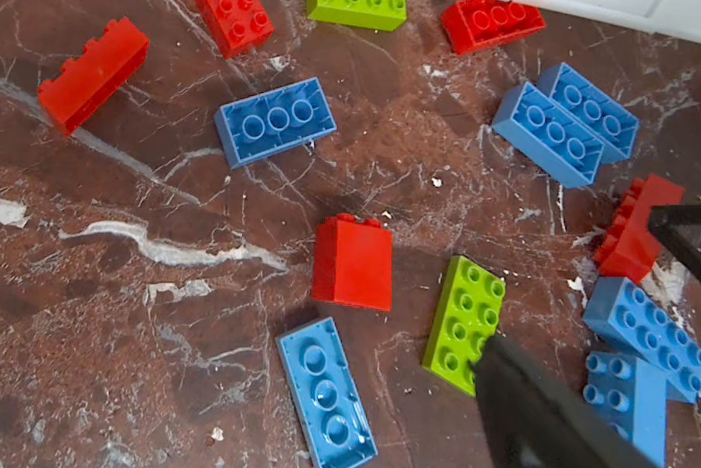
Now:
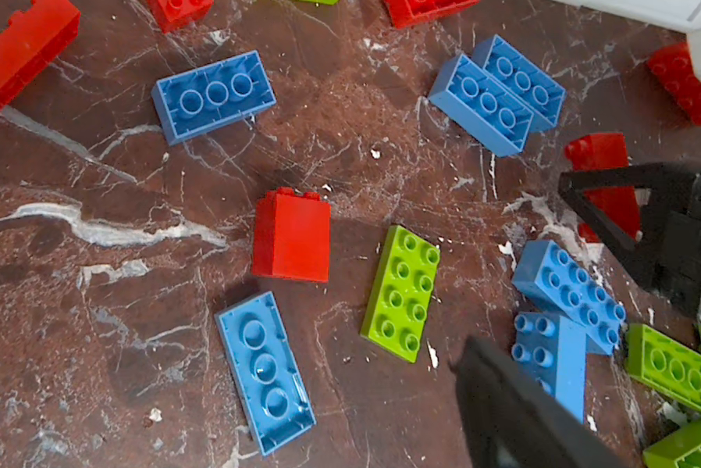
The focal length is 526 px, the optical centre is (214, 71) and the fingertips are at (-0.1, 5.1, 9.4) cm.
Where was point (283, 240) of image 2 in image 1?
[343, 266]
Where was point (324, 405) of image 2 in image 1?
[385, 436]
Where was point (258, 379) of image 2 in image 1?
[319, 405]
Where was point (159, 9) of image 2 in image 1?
[222, 36]
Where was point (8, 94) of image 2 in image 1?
[82, 117]
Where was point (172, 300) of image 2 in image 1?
[233, 321]
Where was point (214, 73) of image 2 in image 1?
[275, 98]
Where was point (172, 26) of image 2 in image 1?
[234, 52]
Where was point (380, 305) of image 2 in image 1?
[443, 337]
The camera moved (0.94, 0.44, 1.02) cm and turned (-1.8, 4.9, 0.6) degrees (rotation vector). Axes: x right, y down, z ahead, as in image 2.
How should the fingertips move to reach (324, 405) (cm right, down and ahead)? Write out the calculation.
Match in image 1: (385, 436)
Lens distortion: small
Without the rotation = (385, 436) rotated by (1.8, -4.9, -0.6) degrees = (337, 402)
Shift in x = 337 - 324 = 13 px
Pixels from centre = 337 - 214 = 123 px
Depth = (focal length · move right - pixels from centre · move ahead) / shift = (526 · 0.94 - 123 · 1.02) / 13 = (494.44 - 125.46) / 13 = 368.98 / 13 = 28.4 cm
Right of the camera ≈ 5.9 cm
Down from the camera ≈ 16.9 cm
Offset = (right, down, depth) - fingertips = (5.9, 16.9, 28.4) - (-0.1, 5.1, 9.4) = (6.0, 11.8, 19.0) cm
Would closing now pinch that exact spot? no
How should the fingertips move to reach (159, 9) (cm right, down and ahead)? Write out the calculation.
Match in image 1: (222, 36)
Lens distortion: small
Without the rotation = (222, 36) rotated by (1.8, -4.9, -0.6) degrees = (176, 19)
Shift in x = 176 - 159 = 17 px
Pixels from centre = 176 - 214 = -38 px
Depth = (focal length · move right - pixels from centre · move ahead) / shift = (526 · 0.94 - (-38) · 1.02) / 17 = (494.44 - (-38.76)) / 17 = 533.2 / 17 = 31.4 cm
Right of the camera ≈ -3.3 cm
Down from the camera ≈ -3.4 cm
Offset = (right, down, depth) - fingertips = (-3.3, -3.4, 31.4) - (-0.1, 5.1, 9.4) = (-3.2, -8.5, 22.0) cm
Would closing now pinch that exact spot? no
